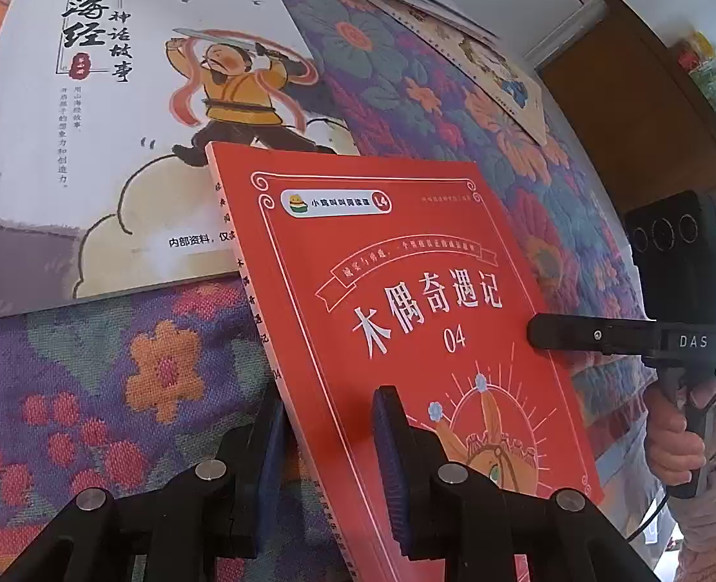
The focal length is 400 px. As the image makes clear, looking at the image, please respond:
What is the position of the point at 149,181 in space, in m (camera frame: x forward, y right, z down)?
(0.115, -0.068, -0.037)

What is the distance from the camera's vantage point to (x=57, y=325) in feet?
0.28

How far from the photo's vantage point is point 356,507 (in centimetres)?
10.7

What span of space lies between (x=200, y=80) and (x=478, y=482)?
0.572 feet

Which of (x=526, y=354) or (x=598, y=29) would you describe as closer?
(x=526, y=354)

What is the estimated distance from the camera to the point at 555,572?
0.05 m

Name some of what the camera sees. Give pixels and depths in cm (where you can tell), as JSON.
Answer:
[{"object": "red book", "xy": [391, 316], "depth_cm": 14.2}, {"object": "warrior drawing", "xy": [243, 104], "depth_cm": 15.2}, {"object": "floral cloth", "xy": [4, 381], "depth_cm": 7.1}, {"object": "wooden cabinet", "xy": [649, 110]}]

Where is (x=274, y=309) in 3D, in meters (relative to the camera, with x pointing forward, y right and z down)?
(0.117, -0.025, 0.006)

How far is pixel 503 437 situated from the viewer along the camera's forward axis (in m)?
0.15

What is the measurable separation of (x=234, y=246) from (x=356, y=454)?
0.246 feet

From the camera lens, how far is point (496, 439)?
15.0 centimetres

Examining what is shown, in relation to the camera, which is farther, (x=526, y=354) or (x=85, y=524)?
(x=526, y=354)

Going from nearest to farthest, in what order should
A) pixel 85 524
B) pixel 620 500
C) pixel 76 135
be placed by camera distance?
pixel 85 524
pixel 76 135
pixel 620 500

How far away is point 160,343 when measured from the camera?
0.336ft

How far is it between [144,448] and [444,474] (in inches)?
3.00

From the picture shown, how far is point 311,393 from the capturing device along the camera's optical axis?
0.371ft

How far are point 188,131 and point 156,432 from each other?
10.7 cm

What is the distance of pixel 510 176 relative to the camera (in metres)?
0.27
